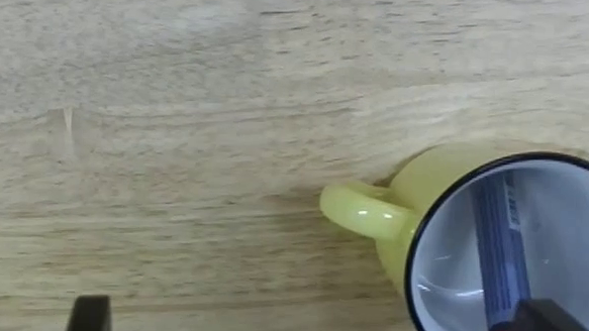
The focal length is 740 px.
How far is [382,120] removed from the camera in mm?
381

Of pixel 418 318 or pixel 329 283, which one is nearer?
pixel 418 318

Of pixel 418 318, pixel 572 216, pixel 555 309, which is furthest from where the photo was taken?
pixel 572 216

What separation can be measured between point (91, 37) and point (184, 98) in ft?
0.177

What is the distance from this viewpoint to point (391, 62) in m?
0.377

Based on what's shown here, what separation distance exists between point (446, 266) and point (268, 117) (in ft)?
0.383

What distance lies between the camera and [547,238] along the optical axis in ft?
1.227

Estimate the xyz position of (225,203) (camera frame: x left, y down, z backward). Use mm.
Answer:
(35, 19, -379)

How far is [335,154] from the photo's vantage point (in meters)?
0.381

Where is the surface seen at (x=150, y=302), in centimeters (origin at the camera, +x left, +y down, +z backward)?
(7.6, 7.2, -38.3)

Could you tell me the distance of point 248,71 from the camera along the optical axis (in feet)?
1.214

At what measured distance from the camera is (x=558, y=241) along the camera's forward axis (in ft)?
1.201

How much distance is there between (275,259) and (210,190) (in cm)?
5.0

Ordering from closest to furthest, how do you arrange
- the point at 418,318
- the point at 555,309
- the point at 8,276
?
the point at 555,309
the point at 418,318
the point at 8,276

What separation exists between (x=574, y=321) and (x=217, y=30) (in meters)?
0.252

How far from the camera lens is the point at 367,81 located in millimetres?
377

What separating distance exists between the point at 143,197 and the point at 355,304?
0.124 meters

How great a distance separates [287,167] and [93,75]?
0.351ft

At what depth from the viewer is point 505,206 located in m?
0.348

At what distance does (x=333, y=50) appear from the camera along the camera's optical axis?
37.3 centimetres

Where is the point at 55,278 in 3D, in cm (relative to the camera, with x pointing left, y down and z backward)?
(12.6, 5.9, -37.5)

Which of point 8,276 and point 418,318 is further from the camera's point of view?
point 8,276

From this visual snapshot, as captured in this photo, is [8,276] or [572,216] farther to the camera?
[8,276]
